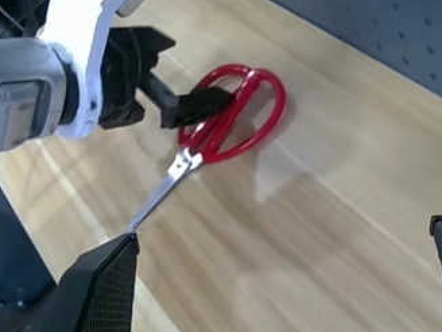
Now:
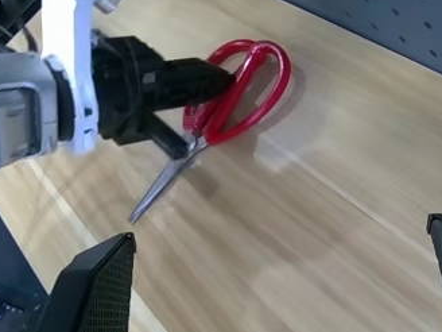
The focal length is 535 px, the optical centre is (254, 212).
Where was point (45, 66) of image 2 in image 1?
moved
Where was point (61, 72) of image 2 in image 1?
moved
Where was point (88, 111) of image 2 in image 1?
moved
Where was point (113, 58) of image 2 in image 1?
moved
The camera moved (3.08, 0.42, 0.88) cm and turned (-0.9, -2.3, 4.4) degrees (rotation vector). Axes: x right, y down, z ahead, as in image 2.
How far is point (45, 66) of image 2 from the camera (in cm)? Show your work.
Match in image 1: it moved, so can't triangulate
Estimated depth ≈ 30.8 cm
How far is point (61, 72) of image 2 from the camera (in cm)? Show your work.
Match in image 1: it moved, so can't triangulate
Estimated depth ≈ 31.1 cm
